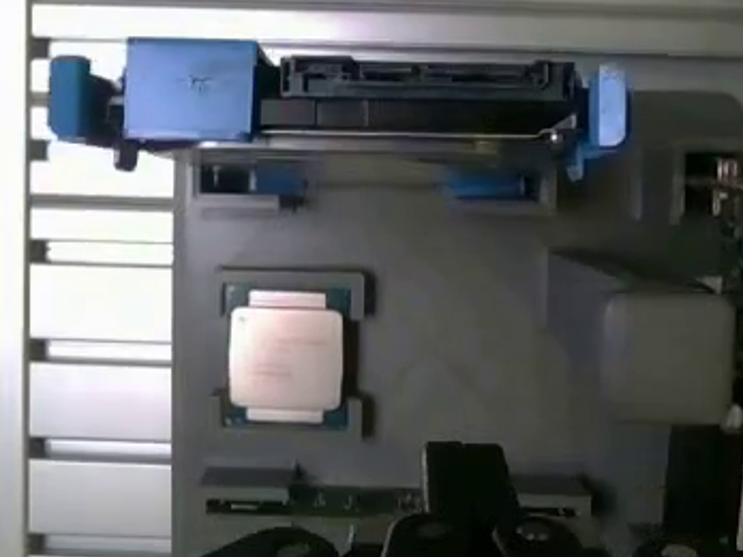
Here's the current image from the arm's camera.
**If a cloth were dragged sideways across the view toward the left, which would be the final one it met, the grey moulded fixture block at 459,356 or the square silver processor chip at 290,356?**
the square silver processor chip

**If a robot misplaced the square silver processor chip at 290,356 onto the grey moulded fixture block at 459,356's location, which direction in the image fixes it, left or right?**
left

